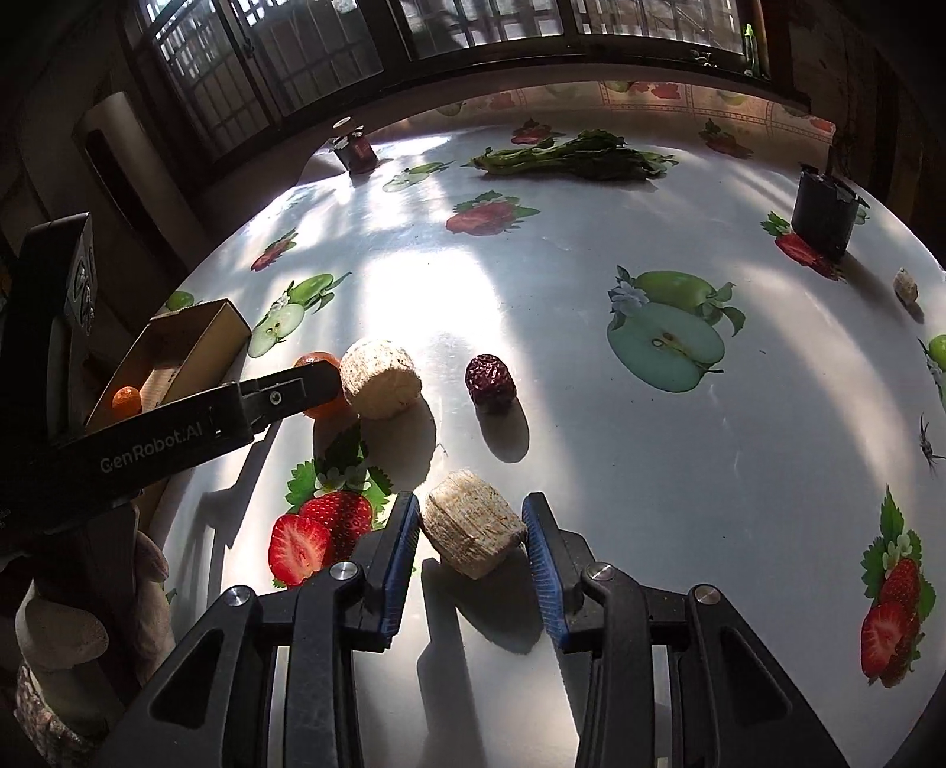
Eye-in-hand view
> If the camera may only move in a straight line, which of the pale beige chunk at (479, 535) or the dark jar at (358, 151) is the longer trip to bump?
the dark jar
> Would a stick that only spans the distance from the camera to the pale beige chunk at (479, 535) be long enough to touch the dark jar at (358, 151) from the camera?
no
